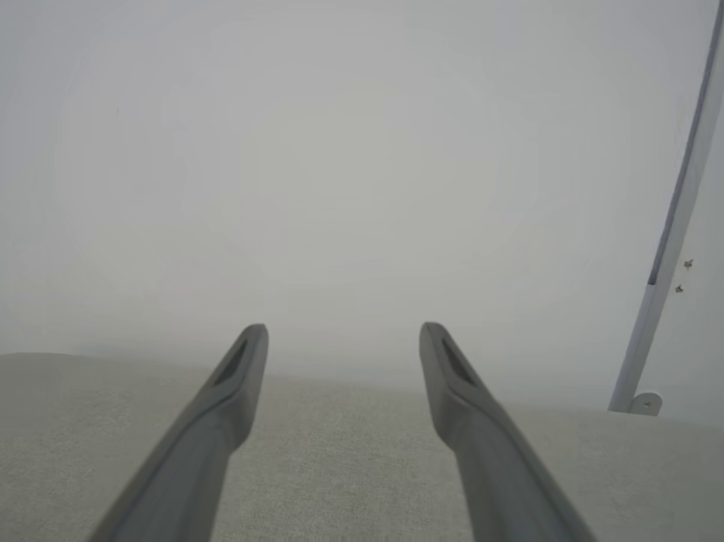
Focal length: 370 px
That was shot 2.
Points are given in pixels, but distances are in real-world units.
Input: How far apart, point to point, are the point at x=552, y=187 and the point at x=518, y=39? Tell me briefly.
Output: It comes to 18.5 centimetres.
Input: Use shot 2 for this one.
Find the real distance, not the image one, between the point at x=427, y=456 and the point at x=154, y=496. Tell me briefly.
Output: Around 32.7 centimetres.
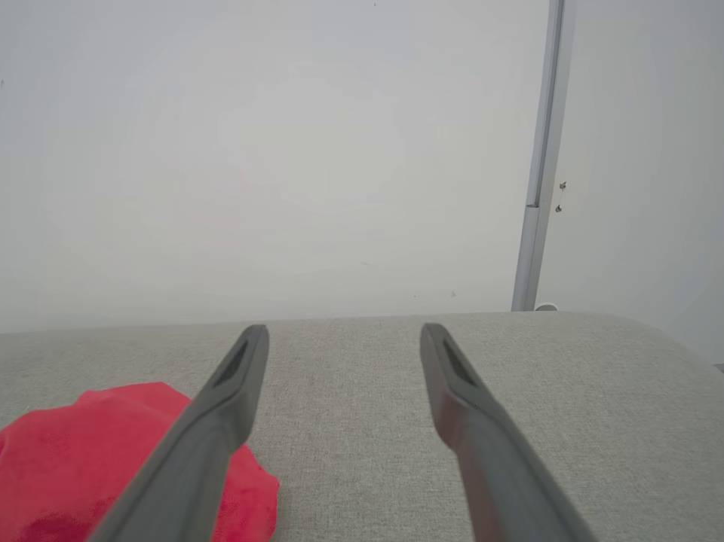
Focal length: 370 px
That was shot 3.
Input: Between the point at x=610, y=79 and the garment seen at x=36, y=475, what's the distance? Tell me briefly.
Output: roughly 78.9 centimetres
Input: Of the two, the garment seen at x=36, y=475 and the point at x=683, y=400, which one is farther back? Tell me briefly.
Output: The point at x=683, y=400 lies farther out.
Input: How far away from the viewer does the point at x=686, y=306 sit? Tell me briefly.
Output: 75.1 centimetres from the camera.
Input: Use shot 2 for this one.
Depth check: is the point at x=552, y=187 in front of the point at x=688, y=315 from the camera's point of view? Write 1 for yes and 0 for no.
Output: 1
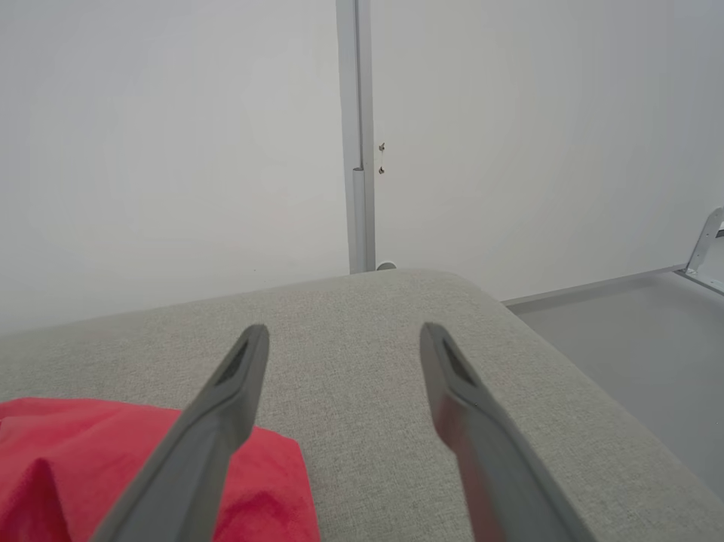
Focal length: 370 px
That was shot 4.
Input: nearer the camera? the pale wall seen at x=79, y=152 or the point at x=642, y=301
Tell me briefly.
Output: The pale wall seen at x=79, y=152 sits closer.
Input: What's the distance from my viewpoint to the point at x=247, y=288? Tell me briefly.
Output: Maybe 62.9 centimetres.
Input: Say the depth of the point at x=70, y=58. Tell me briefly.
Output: Roughly 41.7 centimetres.
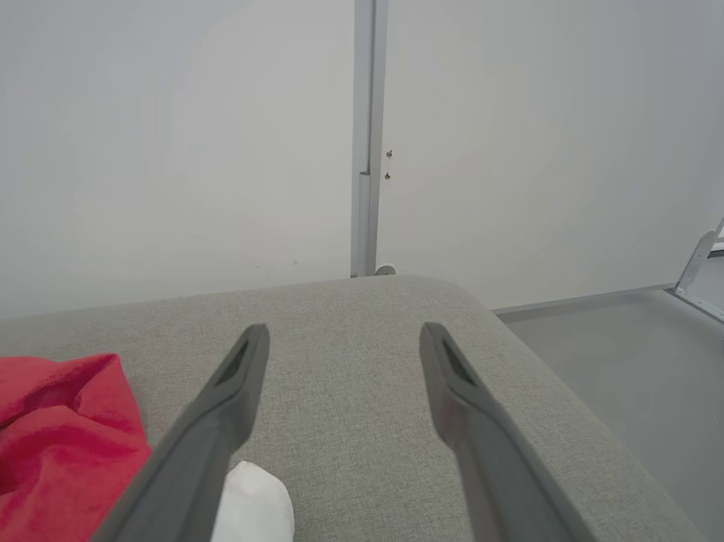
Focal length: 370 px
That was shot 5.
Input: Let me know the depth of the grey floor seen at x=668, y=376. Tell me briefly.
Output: It's about 97.9 centimetres away.
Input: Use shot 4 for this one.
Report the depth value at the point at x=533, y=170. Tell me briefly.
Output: Approximately 79.9 centimetres.
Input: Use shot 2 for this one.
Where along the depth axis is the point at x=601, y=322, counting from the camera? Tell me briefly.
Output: 54.5 centimetres.
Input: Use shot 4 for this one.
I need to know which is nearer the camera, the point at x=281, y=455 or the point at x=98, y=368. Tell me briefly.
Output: I'd say the point at x=281, y=455.
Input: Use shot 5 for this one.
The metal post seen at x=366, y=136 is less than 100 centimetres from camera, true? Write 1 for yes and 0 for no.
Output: 1
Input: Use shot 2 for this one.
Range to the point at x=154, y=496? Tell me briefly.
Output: 6.1 centimetres or so.
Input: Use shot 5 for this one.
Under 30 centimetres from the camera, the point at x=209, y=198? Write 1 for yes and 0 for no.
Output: 0
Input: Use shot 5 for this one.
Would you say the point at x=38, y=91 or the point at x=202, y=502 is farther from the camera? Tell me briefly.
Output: The point at x=38, y=91 is deeper.
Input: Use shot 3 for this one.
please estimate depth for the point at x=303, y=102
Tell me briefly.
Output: Close to 53.2 centimetres.
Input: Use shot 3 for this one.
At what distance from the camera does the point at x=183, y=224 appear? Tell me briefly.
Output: 58.3 centimetres or so.
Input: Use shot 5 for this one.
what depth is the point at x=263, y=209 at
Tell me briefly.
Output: It's about 59.3 centimetres away.
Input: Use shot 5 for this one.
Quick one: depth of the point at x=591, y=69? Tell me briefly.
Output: Depth: 72.5 centimetres.
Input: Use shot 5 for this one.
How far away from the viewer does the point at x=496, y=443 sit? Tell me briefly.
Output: It's 7.1 centimetres away.
